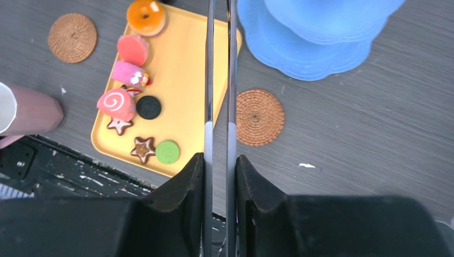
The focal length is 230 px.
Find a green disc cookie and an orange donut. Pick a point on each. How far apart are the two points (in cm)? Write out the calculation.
Green disc cookie: pixel (167, 149), depth ≈ 43.2 cm
Orange donut: pixel (145, 14), depth ≈ 42.1 cm
Gap across the image ≈ 25.0 cm
Depth gap = 43.2 - 42.1 = 1.1 cm
Straight-line distance = √(gap across the image² + depth gap²) = √(25.0² + 1.1²) = 25.0 cm
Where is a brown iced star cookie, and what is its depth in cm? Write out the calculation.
Position in the image: (144, 150)
Edges: (143, 138), (143, 163)
Apparent size = 163 - 138 = 25 px
Physical size ≈ 4.6 cm
Distance from the camera = focal length × physical size / apparent size = 230 × 4.6 / 25 = 42.3 cm
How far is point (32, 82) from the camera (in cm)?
46.0
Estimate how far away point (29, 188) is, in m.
0.450
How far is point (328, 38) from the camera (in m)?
0.323
